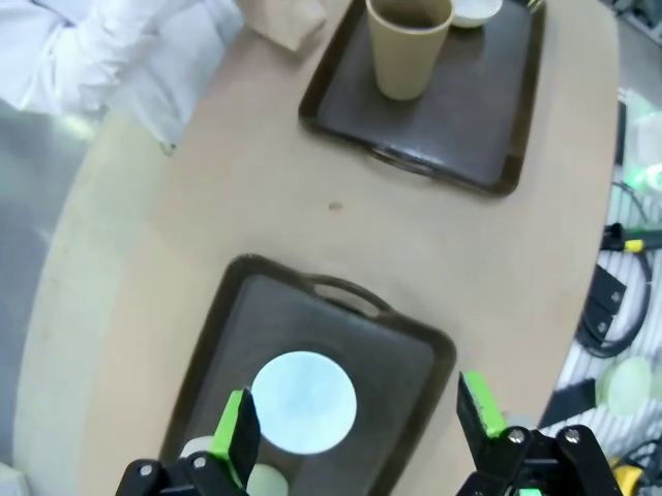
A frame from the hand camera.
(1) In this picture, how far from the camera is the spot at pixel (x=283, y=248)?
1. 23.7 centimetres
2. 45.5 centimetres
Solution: 2.
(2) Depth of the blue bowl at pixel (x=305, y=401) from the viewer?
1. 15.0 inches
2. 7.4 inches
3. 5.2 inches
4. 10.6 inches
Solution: 1.
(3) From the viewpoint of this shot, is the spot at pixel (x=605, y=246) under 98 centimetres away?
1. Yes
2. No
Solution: 1.
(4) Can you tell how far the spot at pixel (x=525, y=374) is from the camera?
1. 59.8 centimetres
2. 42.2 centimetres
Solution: 2.
